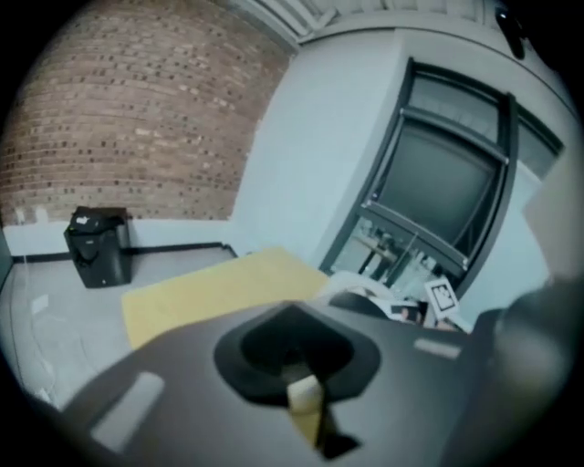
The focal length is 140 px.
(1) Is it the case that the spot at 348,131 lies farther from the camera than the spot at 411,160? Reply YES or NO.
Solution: NO
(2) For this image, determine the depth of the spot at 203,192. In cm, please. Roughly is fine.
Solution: roughly 119 cm
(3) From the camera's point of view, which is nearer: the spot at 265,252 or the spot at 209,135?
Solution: the spot at 265,252
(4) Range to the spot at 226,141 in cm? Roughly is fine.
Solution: roughly 108 cm
